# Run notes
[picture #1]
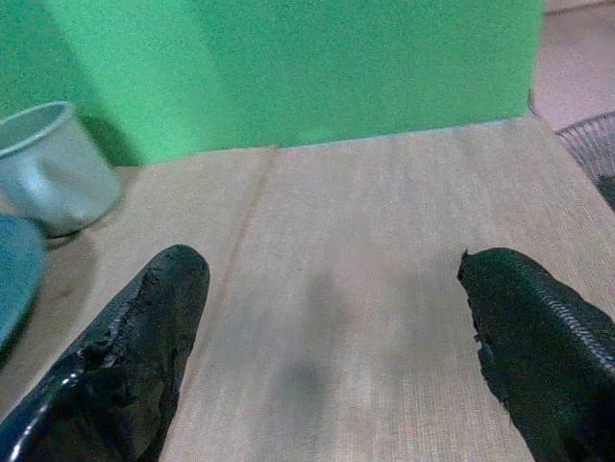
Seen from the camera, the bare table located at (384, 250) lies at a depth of 9 in.
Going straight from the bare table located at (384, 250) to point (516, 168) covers 4 in.
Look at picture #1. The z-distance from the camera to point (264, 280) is 9 in.
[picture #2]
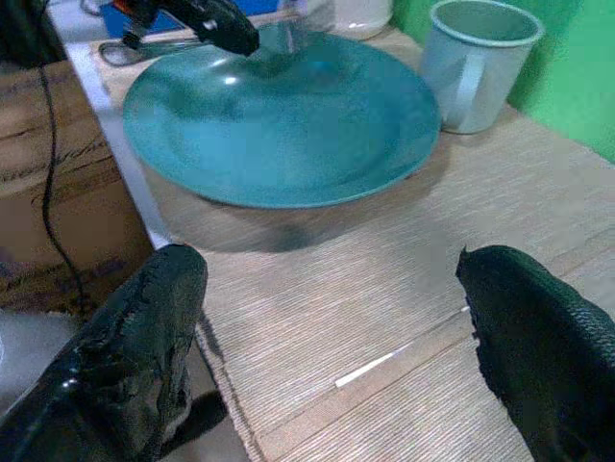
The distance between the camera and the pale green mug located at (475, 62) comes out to 11 in.
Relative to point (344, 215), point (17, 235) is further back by 11 in.
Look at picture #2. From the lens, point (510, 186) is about 11 in away.
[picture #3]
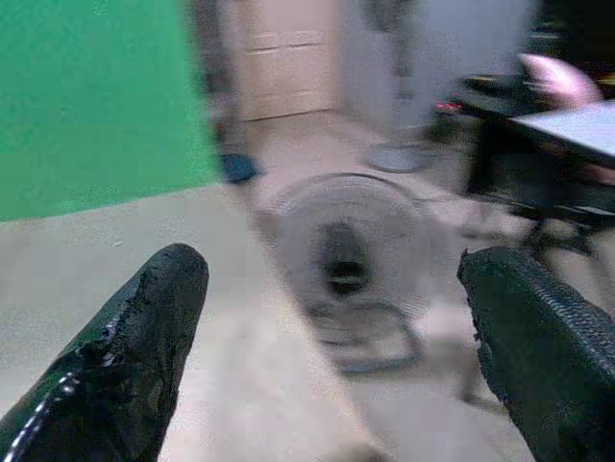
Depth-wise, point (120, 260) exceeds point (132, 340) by 11 in.
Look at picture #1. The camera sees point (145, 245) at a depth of 11 in.
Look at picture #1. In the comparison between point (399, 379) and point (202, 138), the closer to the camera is point (399, 379).
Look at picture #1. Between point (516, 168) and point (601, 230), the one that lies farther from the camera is point (516, 168).
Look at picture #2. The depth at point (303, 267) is 9 in.
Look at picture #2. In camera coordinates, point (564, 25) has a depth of 12 in.
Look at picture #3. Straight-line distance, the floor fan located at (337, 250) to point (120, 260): 24 in.
